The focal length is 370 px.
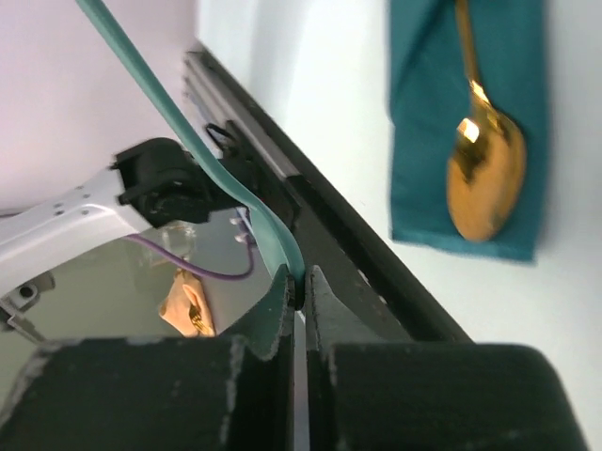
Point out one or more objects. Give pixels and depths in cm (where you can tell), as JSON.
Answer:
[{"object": "gold spoon", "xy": [484, 183], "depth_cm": 17.9}, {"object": "case", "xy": [423, 141], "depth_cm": 22.0}, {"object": "teal spoon", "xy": [155, 86]}]

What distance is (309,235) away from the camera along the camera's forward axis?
0.38 meters

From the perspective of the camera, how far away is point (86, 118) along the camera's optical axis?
60.1cm

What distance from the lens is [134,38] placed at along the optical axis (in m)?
0.56

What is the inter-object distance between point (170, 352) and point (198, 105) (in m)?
0.63

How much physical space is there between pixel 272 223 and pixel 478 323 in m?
0.16

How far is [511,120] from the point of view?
17.8 cm

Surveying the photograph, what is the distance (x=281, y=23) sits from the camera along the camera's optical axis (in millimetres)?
354

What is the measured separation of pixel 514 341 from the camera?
209 mm

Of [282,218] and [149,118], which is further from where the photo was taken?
[149,118]

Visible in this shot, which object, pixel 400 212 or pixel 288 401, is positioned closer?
pixel 288 401

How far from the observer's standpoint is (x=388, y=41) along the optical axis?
0.732ft

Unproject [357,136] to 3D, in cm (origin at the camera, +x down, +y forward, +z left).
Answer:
(-7.3, 29.2, -4.2)

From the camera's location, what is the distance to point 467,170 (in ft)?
0.62

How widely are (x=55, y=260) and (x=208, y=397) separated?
0.43m

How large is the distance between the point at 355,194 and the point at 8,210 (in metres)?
0.65

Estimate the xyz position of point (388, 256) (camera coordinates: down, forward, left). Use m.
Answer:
(0.023, 0.294, -0.067)

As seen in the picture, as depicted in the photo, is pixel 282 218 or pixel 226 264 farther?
pixel 226 264
